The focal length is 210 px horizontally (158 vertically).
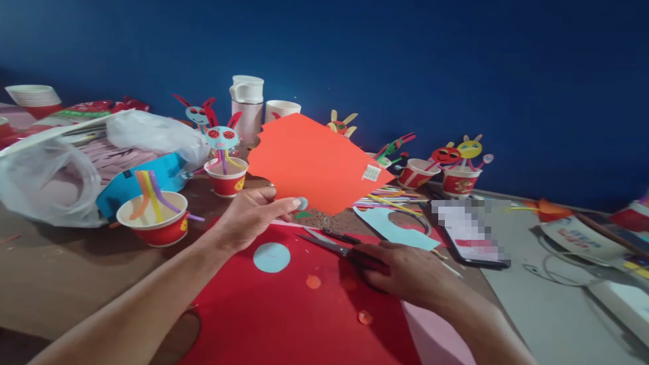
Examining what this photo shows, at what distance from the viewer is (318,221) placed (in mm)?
399

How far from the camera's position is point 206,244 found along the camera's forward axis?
19.9cm

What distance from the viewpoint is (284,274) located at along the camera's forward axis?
0.302 metres

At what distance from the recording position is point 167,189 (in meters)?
0.344

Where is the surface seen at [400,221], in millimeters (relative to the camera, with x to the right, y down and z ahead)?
(146, 98, 445)

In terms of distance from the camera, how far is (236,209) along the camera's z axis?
21.7 cm

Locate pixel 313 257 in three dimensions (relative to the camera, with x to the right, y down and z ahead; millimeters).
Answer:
(-20, 148, 333)

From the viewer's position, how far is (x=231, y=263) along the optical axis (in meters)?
0.296

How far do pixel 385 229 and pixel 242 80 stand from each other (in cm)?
45.4

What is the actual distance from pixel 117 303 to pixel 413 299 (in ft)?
0.940

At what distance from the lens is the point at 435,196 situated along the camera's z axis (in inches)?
21.81

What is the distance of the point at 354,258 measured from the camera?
336 mm

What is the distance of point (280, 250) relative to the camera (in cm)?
32.9

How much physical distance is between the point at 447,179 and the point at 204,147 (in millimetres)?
550

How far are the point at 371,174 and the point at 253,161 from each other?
0.152 m

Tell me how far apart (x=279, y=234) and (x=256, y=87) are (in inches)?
14.38

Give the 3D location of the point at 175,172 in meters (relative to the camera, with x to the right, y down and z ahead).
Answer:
(-0.272, -0.023, 0.348)
